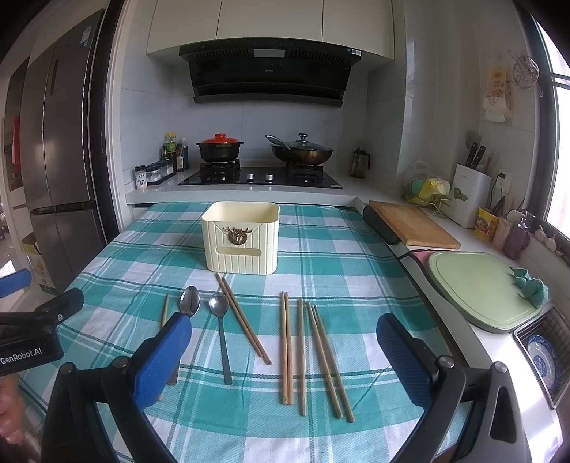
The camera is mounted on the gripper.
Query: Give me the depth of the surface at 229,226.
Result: Estimated at 43.7 centimeters.
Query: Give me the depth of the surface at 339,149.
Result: Estimated at 137.1 centimeters.
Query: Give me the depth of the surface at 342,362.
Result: Estimated at 29.6 centimeters.
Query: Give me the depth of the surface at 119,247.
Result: Estimated at 54.1 centimeters.
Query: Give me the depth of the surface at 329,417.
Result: Estimated at 21.1 centimeters.
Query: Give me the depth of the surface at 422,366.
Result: Estimated at 6.1 centimeters.
